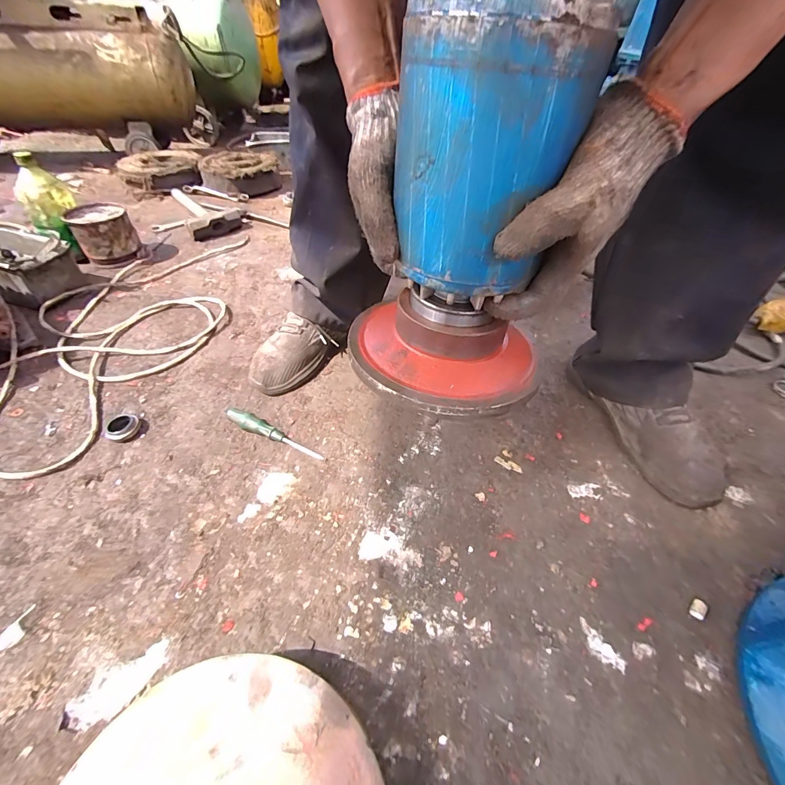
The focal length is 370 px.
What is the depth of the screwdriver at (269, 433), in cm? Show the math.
Opposite edges: (226, 411), (324, 460)
True size parallel to the image plane: about 15.4 cm
Size in pixels = sqrt((324 - 226)^2 + (460 - 411)^2) = 110 px
Depth = focal length * true size / size in pixels = 370 * 15.4 / 110 = 51.8 cm
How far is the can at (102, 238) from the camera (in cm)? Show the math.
Opposite edges: (89, 203), (119, 264)
True size parallel to the image plane: about 15.9 cm
Size in pixels = sqrt((119 - 89)^2 + (264 - 203)^2) = 68 px
Depth = focal length * true size / size in pixels = 370 * 15.9 / 68 = 86.5 cm
